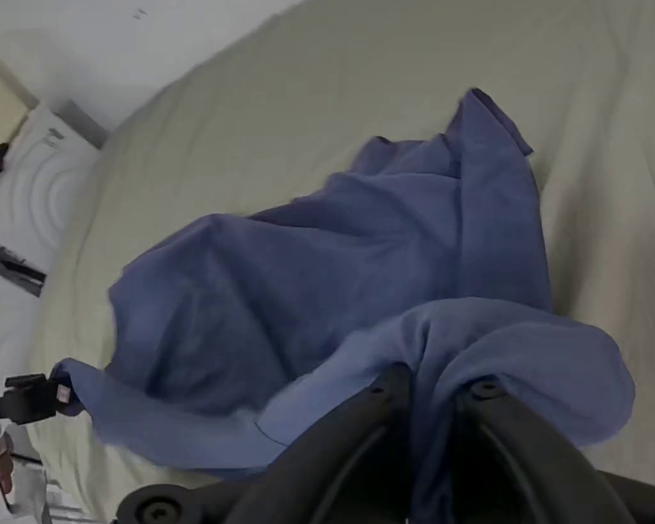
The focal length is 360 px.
Q: Depth to the spot at 565,260, please.
A: 0.190 m
Q: Give the depth of the spot at 529,130 relative to the camera.
A: 0.239 m
Q: How long would a straight line from the spot at 636,298 to the spot at 648,204 be?
A: 0.066 m
